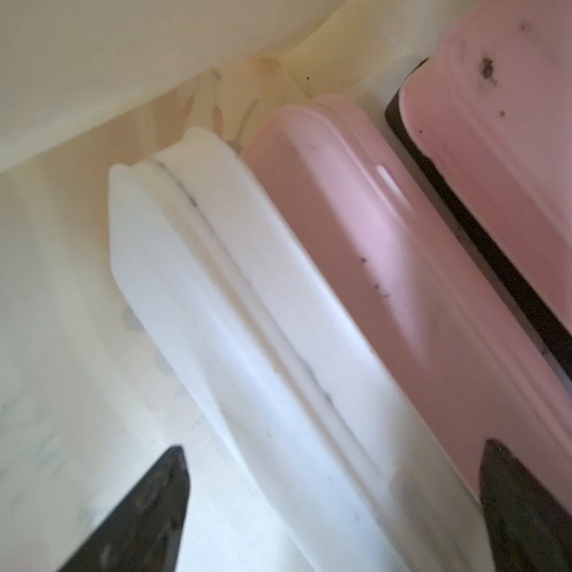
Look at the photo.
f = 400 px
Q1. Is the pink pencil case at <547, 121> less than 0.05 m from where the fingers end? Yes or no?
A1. No

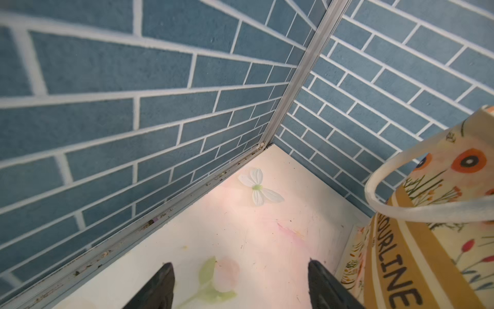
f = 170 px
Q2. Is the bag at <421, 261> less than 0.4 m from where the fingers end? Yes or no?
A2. Yes

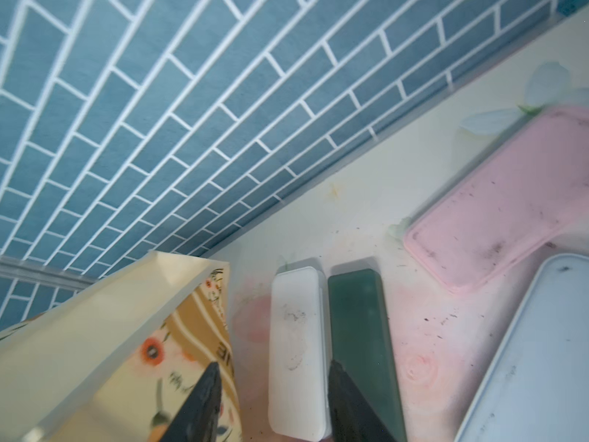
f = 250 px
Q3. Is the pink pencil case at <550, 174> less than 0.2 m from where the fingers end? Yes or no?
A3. No

